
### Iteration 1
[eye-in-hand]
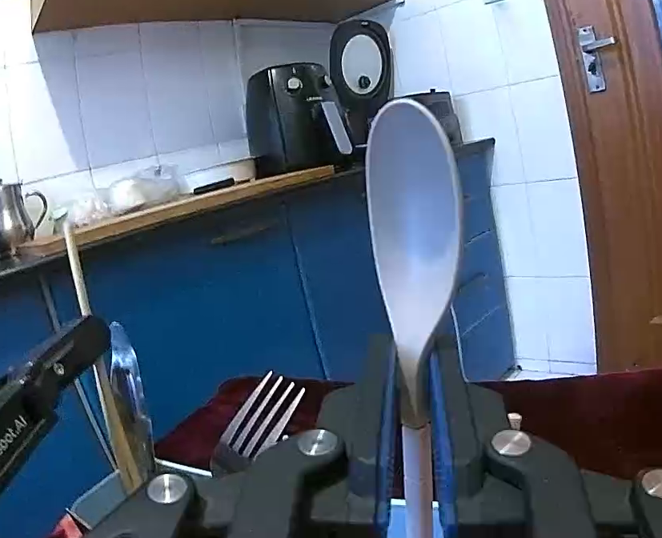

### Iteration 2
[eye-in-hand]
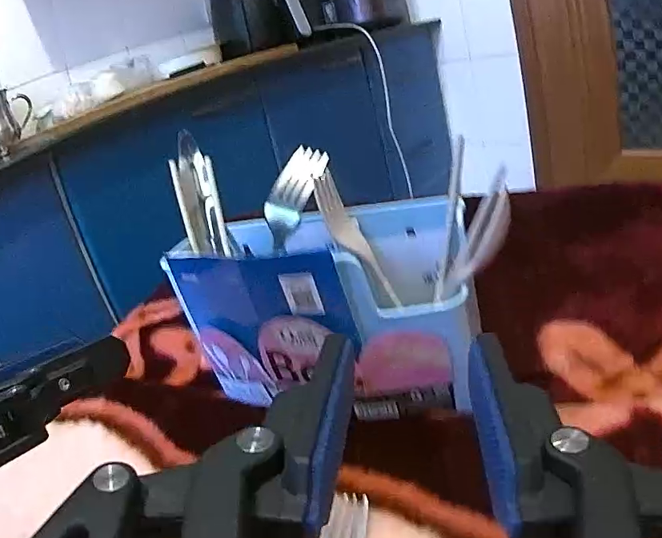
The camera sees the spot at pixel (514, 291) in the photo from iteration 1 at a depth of 150 centimeters.
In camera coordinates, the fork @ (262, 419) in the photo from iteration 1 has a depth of 21 centimeters.

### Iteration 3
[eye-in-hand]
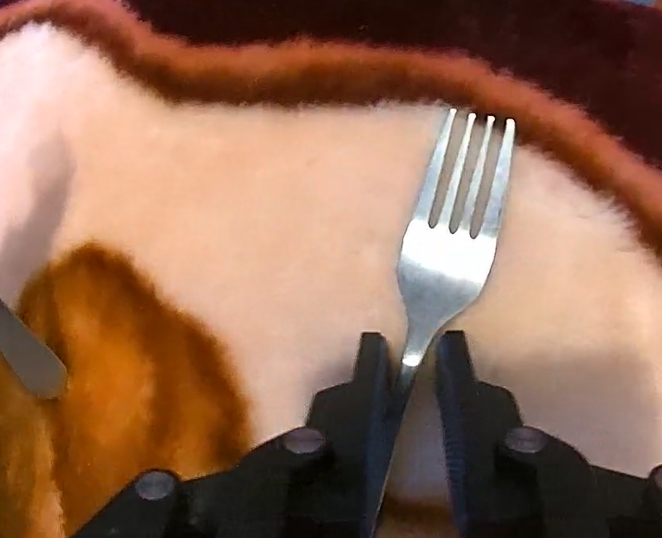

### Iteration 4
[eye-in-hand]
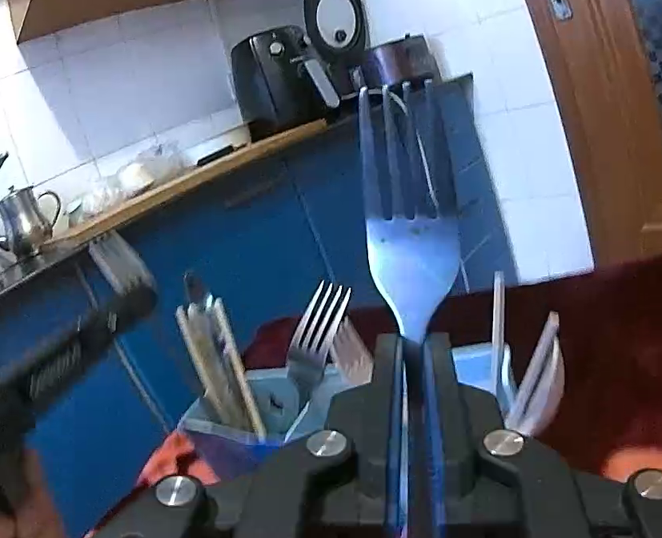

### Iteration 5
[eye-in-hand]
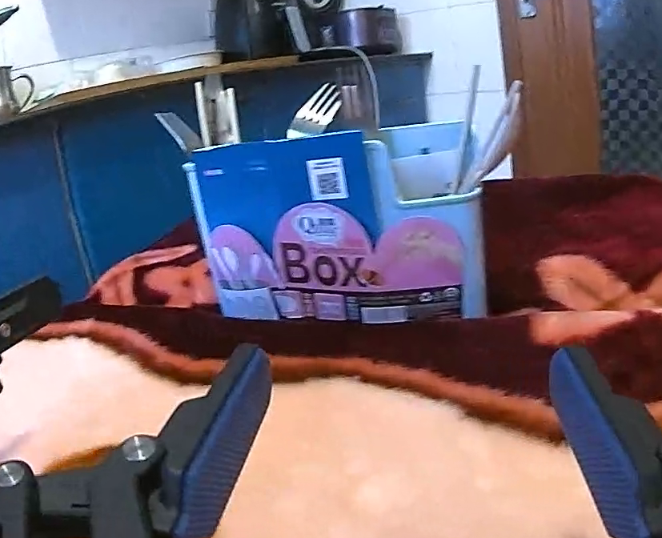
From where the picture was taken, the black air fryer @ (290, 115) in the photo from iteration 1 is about 115 centimeters away.
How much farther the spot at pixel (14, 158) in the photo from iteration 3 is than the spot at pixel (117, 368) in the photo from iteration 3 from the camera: 4 centimeters.
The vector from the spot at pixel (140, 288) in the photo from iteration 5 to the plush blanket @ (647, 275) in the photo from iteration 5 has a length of 42 centimeters.
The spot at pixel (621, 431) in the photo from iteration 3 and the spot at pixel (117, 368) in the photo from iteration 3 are 15 centimeters apart.
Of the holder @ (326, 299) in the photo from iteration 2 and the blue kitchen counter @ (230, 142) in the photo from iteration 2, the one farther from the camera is the blue kitchen counter.
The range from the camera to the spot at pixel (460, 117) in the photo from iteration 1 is 144 centimeters.
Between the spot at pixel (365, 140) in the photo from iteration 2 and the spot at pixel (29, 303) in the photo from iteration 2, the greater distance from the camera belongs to the spot at pixel (365, 140) in the photo from iteration 2.
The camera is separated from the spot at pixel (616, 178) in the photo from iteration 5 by 47 centimeters.
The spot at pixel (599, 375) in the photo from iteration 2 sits 28 centimeters from the camera.
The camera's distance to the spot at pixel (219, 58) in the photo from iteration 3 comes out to 16 centimeters.
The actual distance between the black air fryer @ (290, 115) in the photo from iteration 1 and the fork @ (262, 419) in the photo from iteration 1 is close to 104 centimeters.
